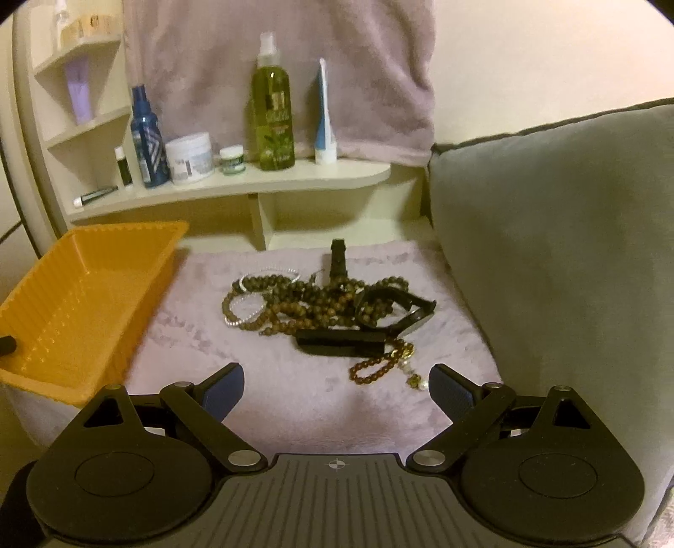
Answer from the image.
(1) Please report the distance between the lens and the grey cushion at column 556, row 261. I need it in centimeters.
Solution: Roughly 19.3 centimeters from the viewpoint.
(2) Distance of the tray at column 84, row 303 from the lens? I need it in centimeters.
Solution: 32.6 centimeters.
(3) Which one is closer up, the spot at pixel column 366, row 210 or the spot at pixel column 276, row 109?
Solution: The spot at pixel column 276, row 109 is in front.
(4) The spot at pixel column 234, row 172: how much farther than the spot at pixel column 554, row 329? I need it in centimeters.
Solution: That's about 17.8 centimeters.
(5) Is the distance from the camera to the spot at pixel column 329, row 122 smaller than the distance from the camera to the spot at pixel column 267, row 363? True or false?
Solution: False
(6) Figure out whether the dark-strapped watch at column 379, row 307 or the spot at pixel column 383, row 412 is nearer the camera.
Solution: The spot at pixel column 383, row 412, I think.
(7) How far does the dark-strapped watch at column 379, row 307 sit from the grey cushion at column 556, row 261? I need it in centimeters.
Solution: roughly 17.0 centimeters
